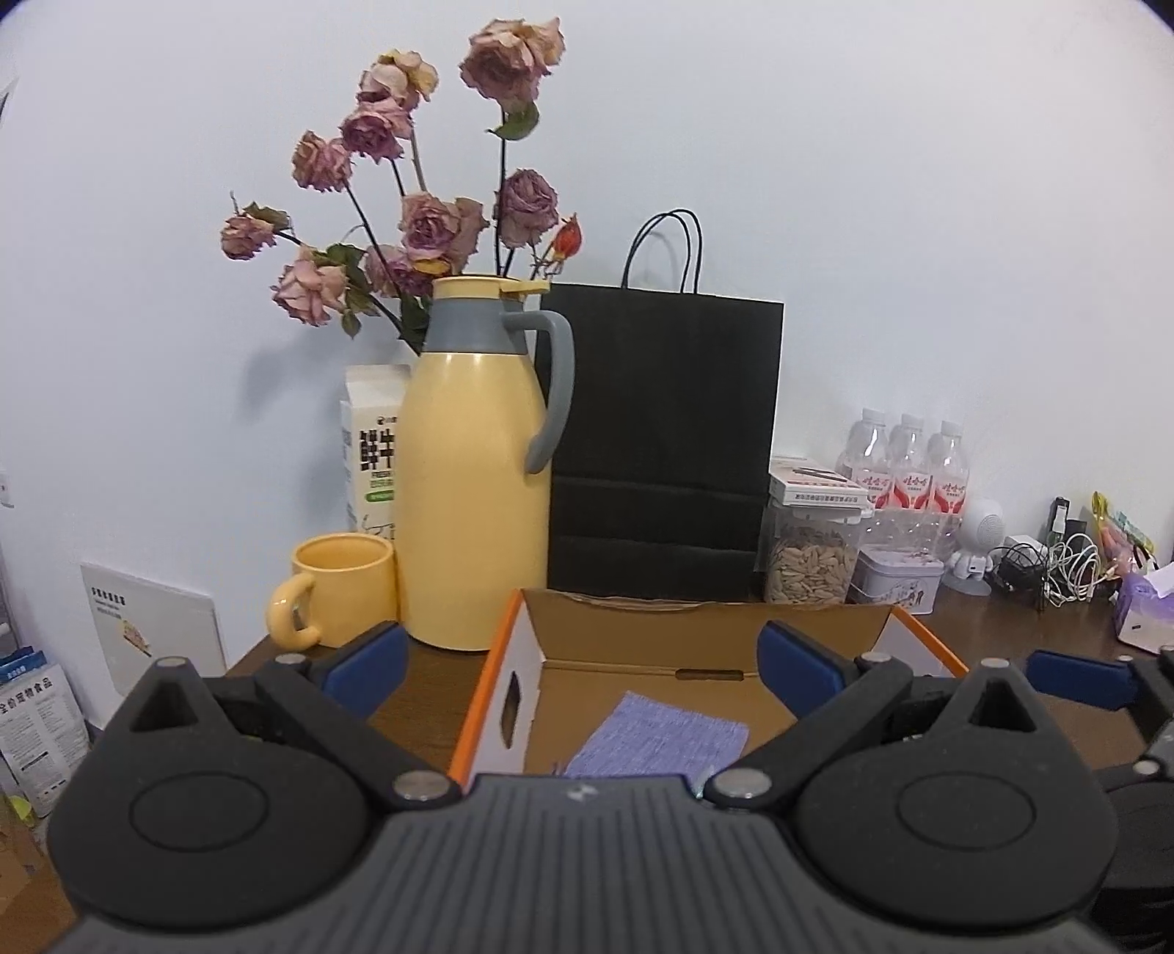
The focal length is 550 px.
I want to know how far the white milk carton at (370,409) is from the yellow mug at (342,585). about 17 cm
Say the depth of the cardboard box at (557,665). about 43 cm
